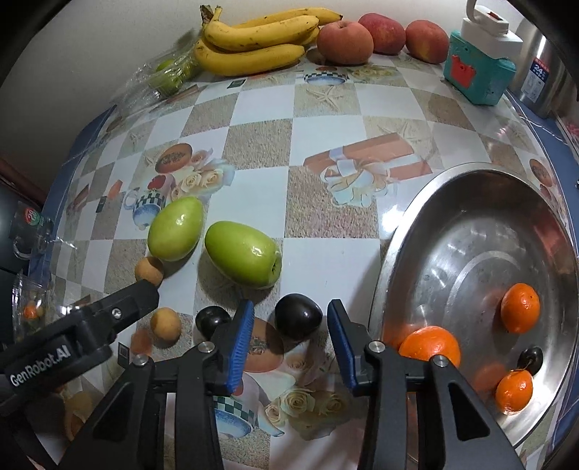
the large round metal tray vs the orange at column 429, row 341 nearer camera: the orange
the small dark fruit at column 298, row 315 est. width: 0.027 metres
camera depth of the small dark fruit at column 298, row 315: 0.119 metres
